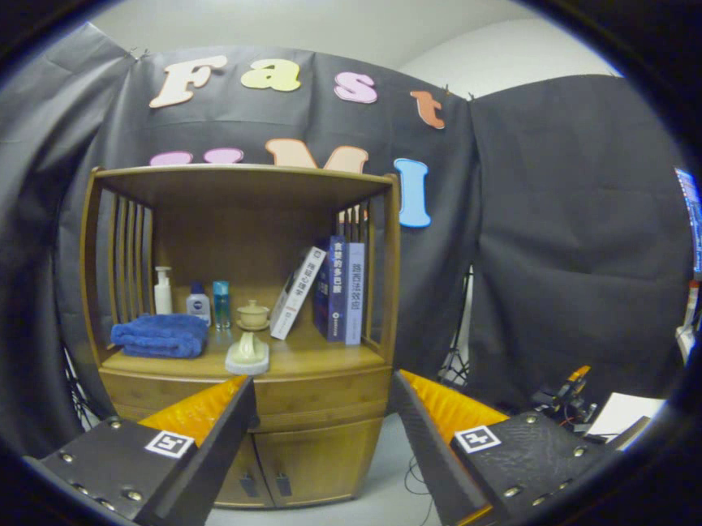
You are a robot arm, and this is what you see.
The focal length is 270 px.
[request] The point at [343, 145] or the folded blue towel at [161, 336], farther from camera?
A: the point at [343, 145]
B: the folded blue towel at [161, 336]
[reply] A
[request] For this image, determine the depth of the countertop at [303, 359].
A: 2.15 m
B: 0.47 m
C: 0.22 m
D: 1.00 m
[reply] B
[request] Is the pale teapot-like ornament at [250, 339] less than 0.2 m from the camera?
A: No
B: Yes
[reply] A
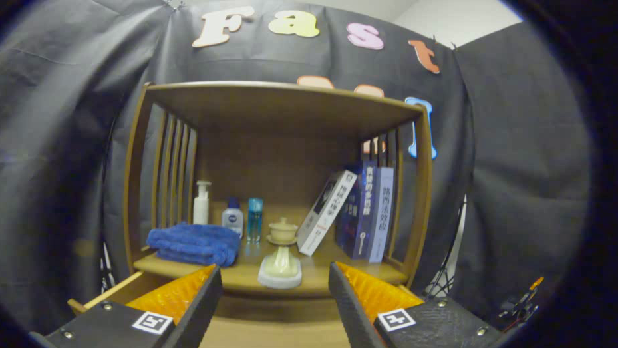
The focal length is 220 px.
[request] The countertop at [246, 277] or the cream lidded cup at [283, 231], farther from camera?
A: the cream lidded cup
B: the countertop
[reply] A
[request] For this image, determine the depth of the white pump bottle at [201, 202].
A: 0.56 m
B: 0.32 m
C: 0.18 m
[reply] A
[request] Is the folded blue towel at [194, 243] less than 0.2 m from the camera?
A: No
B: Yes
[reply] A
